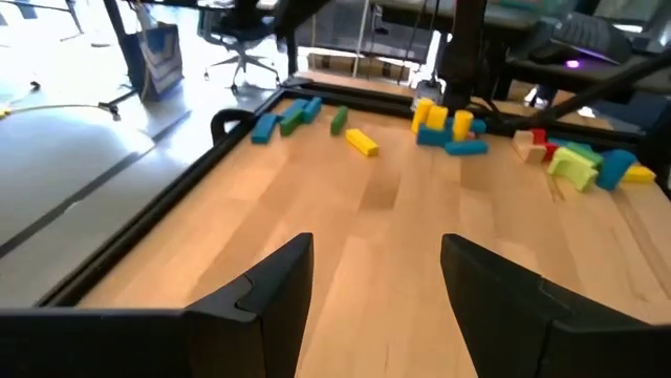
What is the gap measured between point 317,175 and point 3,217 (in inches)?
73.51

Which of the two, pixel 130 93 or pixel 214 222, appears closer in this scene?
pixel 214 222

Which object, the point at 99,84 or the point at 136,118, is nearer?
the point at 136,118

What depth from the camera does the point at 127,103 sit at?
2.490 metres

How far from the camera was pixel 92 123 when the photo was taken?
2.259m

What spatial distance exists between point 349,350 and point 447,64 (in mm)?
513

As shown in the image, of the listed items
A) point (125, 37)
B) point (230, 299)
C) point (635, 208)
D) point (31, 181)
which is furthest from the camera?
point (125, 37)

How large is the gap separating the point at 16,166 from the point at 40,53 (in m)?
1.966

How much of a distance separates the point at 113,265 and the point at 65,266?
136.2 cm

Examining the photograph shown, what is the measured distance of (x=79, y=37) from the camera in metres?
3.316

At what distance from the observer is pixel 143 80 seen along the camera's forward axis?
246.8cm

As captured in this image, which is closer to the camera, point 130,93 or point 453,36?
point 453,36

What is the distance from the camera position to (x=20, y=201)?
166.7 cm

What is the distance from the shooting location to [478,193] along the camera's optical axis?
0.514 meters

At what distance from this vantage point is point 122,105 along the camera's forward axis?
8.110 feet

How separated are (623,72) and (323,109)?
0.526 m

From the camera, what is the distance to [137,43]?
2336 mm

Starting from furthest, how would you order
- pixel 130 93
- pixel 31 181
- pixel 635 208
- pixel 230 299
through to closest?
pixel 130 93
pixel 31 181
pixel 635 208
pixel 230 299

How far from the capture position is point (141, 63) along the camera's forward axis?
2.410m

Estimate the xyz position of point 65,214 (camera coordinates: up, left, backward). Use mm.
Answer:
(-106, 1311, -1611)

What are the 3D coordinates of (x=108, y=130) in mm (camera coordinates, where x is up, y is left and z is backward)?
(406, 1509, -2203)

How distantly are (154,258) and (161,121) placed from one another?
225.8 cm

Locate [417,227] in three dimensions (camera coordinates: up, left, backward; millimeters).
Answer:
(-46, -105, -450)
